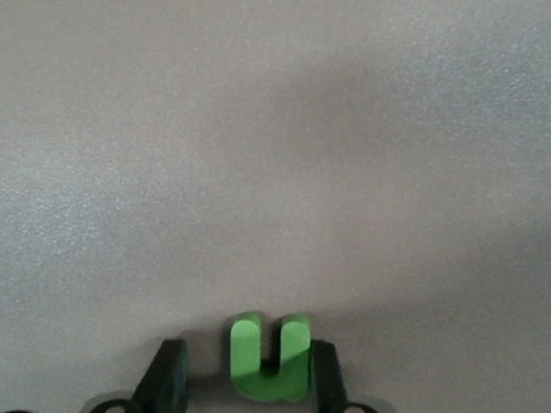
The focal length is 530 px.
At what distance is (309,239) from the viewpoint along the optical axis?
0.157m

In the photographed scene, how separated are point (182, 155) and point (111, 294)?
0.048 meters

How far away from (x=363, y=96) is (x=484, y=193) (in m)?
0.046

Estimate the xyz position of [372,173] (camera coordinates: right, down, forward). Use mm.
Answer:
(29, -10, 154)

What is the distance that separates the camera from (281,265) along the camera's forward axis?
0.158 metres

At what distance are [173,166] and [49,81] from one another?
4.6 centimetres

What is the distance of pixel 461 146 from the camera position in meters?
0.152

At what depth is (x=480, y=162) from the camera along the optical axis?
0.152 metres

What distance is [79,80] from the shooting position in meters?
0.156

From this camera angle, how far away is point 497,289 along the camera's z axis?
0.155 metres

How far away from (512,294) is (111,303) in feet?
0.397

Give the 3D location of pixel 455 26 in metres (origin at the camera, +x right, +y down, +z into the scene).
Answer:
(0.052, -0.052, 0.149)

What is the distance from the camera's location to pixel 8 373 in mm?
166

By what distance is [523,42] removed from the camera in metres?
0.149

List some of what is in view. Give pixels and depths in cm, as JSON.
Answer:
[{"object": "green letter", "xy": [272, 383], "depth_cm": 15.2}]
